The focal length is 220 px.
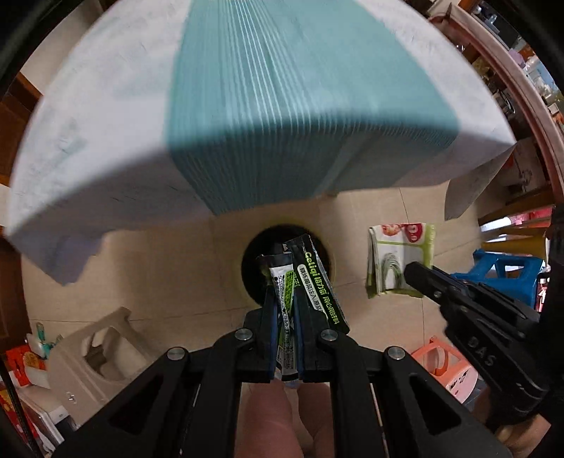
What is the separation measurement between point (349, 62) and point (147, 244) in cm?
83.6

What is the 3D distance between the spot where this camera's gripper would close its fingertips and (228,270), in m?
0.627

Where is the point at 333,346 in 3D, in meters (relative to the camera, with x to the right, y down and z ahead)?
(0.017, 0.036, 0.065)

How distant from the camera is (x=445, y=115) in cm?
11.2

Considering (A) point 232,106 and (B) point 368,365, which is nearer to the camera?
(B) point 368,365

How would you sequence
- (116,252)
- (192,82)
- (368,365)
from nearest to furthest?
(368,365), (192,82), (116,252)

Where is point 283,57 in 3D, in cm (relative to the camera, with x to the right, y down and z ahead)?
(0.1, -11.4, 10.1)

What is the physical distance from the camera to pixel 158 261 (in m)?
0.709

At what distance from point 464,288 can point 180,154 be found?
188 mm

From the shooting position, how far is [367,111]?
108mm

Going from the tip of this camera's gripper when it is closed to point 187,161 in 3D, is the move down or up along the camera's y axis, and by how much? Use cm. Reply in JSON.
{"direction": "up", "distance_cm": 8.2}

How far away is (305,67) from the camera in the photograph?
101 millimetres

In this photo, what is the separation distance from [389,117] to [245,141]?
94mm

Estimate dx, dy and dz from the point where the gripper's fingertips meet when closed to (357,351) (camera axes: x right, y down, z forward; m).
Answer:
(0.026, 0.003, -0.068)

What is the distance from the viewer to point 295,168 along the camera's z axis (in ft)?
0.546

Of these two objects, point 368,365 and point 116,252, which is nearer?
point 368,365

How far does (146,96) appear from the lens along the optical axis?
9.2 centimetres

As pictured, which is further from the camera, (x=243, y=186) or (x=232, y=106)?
(x=243, y=186)

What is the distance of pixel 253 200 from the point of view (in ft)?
0.716

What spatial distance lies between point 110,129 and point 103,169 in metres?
0.025

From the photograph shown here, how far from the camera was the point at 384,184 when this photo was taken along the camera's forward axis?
24.4cm

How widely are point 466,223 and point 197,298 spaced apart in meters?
1.306

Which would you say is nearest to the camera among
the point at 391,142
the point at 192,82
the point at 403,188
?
the point at 192,82

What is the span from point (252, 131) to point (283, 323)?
3.92 inches

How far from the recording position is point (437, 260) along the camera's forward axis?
0.791 m

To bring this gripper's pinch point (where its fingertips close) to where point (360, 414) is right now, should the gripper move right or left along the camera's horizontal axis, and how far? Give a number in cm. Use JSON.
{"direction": "right", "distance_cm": 2.0}

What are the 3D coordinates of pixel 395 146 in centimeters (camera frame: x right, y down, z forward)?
(9.5, -7.6, 15.1)
